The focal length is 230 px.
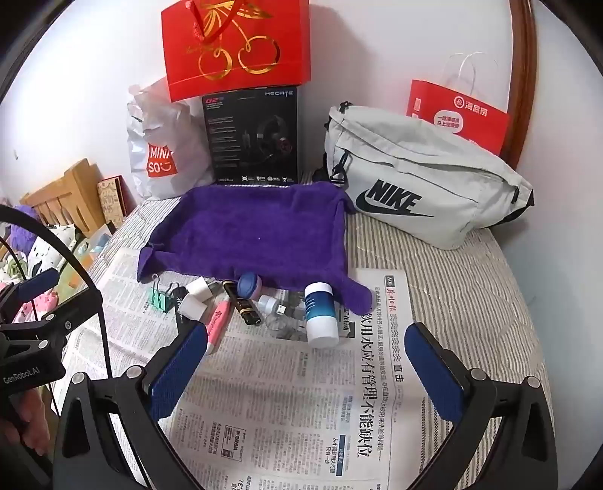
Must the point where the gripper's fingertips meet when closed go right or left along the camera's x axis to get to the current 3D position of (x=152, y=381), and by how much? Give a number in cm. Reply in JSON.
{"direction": "left", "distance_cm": 5.2}

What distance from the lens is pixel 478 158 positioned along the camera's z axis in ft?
0.930

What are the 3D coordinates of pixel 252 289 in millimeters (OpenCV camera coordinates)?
(-68, 42, 286)

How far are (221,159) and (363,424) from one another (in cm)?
56.7

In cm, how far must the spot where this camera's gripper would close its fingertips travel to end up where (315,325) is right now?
12.9

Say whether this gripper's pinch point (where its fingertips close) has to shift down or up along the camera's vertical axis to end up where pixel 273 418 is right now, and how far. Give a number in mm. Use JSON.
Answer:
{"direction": "down", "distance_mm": 133}

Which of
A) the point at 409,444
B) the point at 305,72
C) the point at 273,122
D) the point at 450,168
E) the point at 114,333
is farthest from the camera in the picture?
the point at 273,122

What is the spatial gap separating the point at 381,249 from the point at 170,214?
40.6 cm

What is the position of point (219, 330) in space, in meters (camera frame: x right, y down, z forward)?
(-0.110, 0.094, 0.270)

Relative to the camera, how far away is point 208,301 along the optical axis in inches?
12.14

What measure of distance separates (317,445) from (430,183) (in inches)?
15.58

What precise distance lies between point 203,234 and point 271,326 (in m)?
0.229

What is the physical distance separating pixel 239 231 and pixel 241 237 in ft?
0.059

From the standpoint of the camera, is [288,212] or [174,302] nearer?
[174,302]

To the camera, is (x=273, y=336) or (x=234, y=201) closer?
(x=273, y=336)

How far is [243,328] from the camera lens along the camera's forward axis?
0.280 m

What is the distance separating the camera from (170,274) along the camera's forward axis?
34.0 cm

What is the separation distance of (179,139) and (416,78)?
1.812 feet

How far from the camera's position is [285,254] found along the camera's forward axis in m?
0.364

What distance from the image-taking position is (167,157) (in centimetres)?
40.3

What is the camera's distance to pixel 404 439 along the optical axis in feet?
0.574

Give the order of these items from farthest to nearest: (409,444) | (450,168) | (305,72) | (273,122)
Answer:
1. (273,122)
2. (305,72)
3. (450,168)
4. (409,444)

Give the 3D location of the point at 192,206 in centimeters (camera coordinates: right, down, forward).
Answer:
(-24.6, -10.7, 44.9)

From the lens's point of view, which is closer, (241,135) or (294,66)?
(294,66)

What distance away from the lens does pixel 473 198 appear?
29.4 cm

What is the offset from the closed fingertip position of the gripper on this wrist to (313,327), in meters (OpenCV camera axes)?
(0.007, 0.042, 0.122)

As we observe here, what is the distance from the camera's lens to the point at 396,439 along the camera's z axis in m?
0.176
